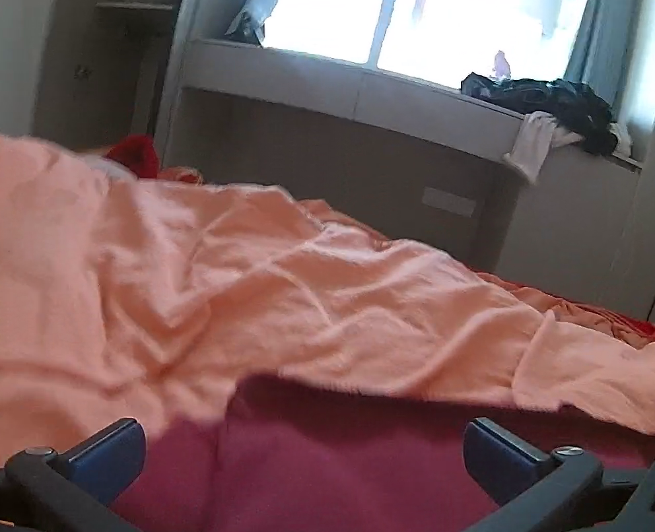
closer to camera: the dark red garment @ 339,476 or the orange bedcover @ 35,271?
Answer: the dark red garment
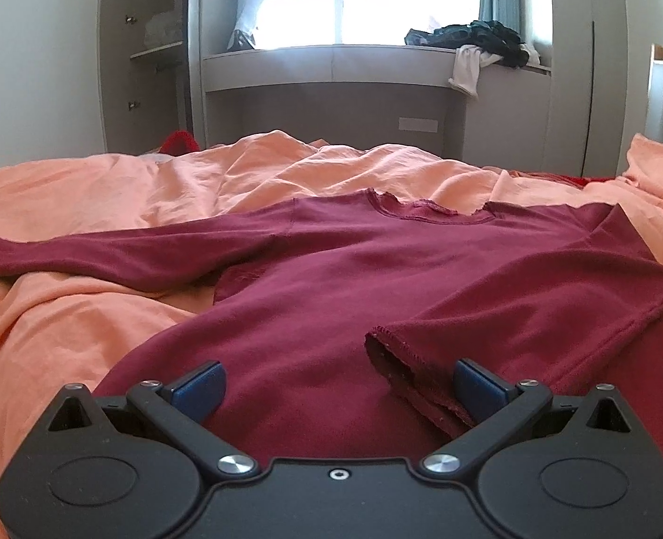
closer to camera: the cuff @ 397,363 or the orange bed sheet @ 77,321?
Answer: the cuff
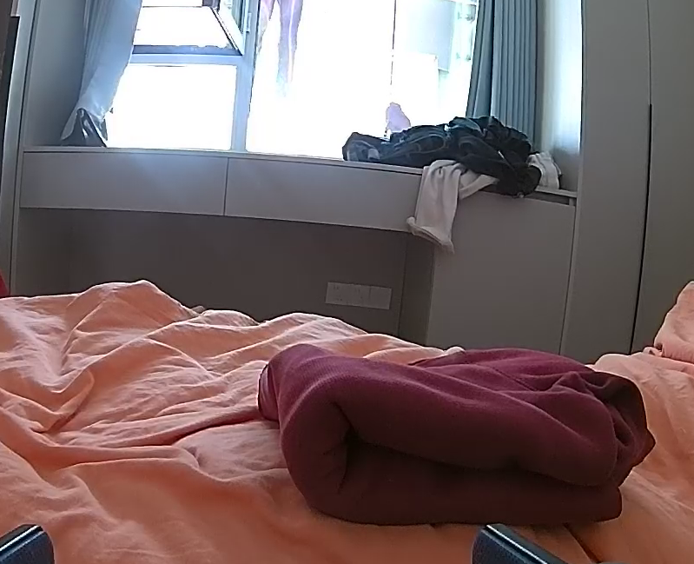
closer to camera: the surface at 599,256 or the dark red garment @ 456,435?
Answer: the dark red garment @ 456,435
